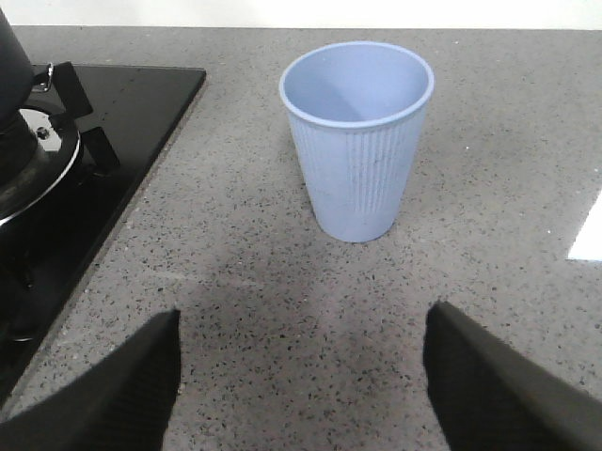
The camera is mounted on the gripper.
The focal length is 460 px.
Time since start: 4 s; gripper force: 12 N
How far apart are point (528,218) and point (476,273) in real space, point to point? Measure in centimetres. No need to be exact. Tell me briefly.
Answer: Looks like 6 cm.
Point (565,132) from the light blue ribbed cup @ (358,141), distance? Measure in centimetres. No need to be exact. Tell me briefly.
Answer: Best guess: 23 cm.
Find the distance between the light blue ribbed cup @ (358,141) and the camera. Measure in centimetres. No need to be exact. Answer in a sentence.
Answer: That's 23 cm.
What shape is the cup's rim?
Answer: The cup's rim is round.
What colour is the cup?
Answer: Light blue
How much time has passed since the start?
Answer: 4 s
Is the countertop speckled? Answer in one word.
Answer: Yes
